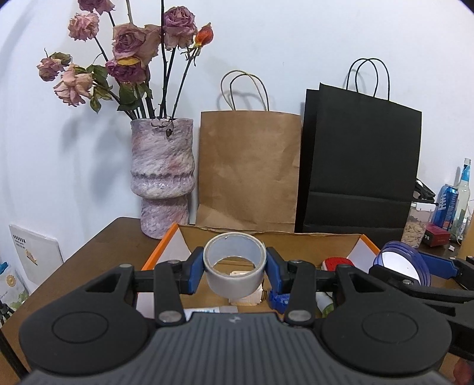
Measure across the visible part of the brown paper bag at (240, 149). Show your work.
Actual size ~ 20.2 cm
Opposite edges: (199, 147), (299, 153)
Size in the image = sqrt((299 - 199)**2 + (153 - 147)**2) = 100 px
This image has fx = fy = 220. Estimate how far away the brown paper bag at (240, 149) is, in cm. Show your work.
Depth = focal length * actual size / size in the image = 220 * 20.2 / 100 = 44.4 cm
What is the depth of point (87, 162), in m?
0.510
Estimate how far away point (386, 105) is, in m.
0.328
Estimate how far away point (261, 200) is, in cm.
42.6
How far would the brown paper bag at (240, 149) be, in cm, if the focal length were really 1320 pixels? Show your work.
Depth = focal length * actual size / size in the image = 1320 * 20.2 / 100 = 266.6 cm
